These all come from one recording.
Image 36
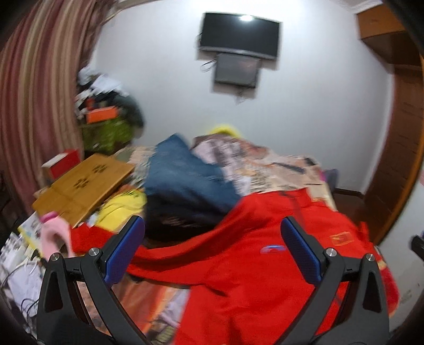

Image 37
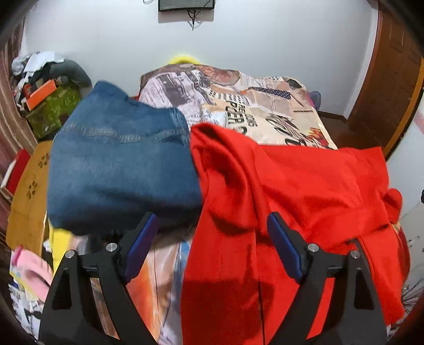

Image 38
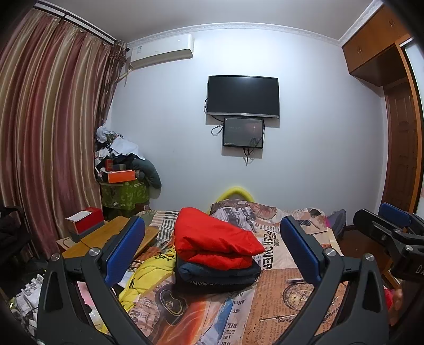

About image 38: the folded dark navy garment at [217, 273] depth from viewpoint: 0.38 metres.
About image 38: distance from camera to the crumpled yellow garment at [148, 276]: 0.42 metres.
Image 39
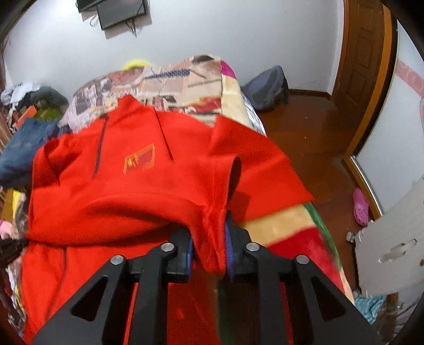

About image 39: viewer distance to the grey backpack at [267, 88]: 1.09 metres.
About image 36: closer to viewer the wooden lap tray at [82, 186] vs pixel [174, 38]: The wooden lap tray at [82, 186].
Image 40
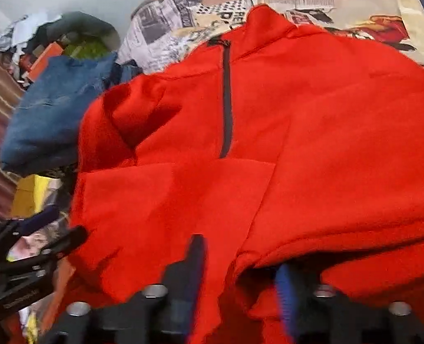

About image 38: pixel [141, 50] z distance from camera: 1.40 metres.
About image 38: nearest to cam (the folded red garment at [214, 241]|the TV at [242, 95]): The folded red garment.
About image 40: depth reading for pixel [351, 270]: 0.08 metres.
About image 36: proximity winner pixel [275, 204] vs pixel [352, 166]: Pixel [275, 204].
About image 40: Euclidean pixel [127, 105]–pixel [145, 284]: 0.23 metres.
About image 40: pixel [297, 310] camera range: 0.07 metres.
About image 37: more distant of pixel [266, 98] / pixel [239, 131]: Pixel [266, 98].
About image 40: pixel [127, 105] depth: 0.32 metres.
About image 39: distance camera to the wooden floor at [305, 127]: 1.10 metres.
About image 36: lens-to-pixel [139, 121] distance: 1.42 metres.
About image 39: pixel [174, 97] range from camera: 0.52 metres.
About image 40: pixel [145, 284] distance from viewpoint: 0.19 metres.
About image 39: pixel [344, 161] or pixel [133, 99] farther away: Pixel [344, 161].
